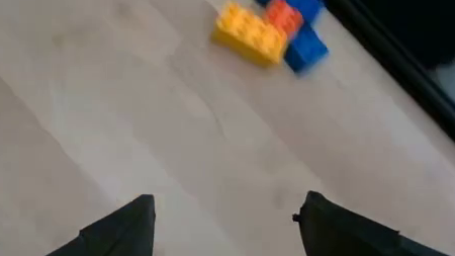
What's the minimum gripper opening that fits around the yellow block seen at column 243, row 32 in centimetres? Roughly is fine.
Answer:
Around 4 cm, I'd say.
Quick check: width of the small blue brick seen at column 305, row 53 in centimetres? Roughly is fine.
Answer:
Just about 4 cm.
The yellow block seen at column 243, row 32 length in centimetres? Roughly is fine.
Answer:
That's around 6 cm.
To grasp the small orange brick seen at column 283, row 16, what opening width is needed in centimetres? Roughly is fine.
Answer:
About 4 cm, judging by the image.
Let me know the depth of the small blue brick seen at column 305, row 53. Measure in centimetres. Roughly is fine.
Answer:
Approximately 30 cm.
